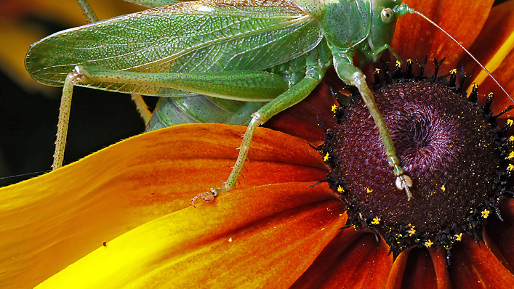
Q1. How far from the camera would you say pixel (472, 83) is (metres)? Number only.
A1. 0.082

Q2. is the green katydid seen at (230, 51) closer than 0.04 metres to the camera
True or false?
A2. False.

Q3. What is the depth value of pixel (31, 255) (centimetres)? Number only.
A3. 6.8

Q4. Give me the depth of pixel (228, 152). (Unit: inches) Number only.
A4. 3.0

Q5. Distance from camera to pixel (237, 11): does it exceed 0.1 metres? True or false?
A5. False.

